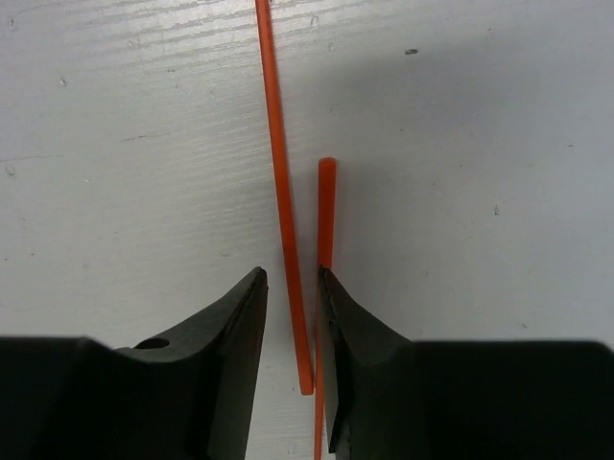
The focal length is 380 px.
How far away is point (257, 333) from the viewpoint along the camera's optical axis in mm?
126

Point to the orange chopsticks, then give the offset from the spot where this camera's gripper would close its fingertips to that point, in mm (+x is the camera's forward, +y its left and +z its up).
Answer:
(279, 144), offset (-4, 4, 52)

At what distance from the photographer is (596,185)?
0.498ft

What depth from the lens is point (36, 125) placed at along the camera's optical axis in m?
0.145

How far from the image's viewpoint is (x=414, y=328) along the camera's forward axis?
18.5 centimetres

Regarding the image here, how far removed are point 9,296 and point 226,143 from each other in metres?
0.136

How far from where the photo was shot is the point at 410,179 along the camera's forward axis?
0.499ft

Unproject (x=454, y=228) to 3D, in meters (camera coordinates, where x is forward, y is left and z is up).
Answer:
(0.161, -0.063, 0.003)

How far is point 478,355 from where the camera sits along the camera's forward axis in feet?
0.109

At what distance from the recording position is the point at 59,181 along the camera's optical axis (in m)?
0.155

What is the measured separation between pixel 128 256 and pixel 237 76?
0.309 feet

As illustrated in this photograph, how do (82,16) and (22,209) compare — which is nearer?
(82,16)

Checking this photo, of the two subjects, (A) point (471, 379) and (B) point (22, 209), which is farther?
(B) point (22, 209)

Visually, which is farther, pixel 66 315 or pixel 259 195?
pixel 66 315

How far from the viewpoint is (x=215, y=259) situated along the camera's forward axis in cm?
17.0

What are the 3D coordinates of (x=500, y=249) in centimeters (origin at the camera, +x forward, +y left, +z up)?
(16.5, -8.6, -0.6)

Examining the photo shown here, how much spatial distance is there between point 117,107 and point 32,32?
35mm

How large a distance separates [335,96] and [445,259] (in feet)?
0.282
